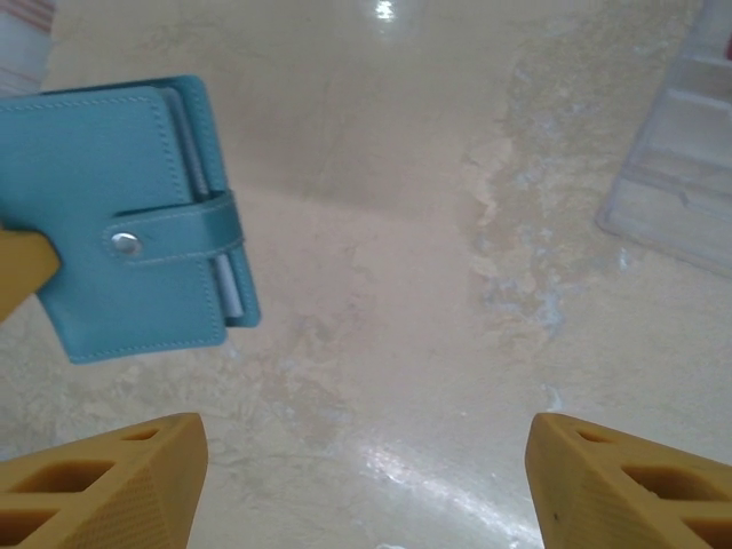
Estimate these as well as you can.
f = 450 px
Q: Which way, up or down in the wrist camera picture, should the jaws move so they point straight at the small teal-blue booklet-style card holder at 112,168?
A: up
Q: left or right for the small teal-blue booklet-style card holder at 112,168
A: left
Q: if the hand moves 0.06 meters straight ahead, does it still fall short of the small teal-blue booklet-style card holder at 112,168
Return a boolean.
A: true
